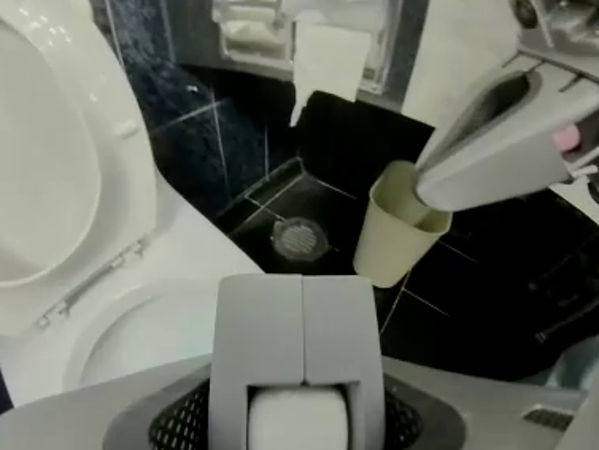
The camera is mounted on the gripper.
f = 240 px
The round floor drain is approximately 0.204 m in width.
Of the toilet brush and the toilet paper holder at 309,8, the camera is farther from the toilet paper holder.
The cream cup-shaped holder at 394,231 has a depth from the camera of 0.529 m.
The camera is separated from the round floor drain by 0.871 m.
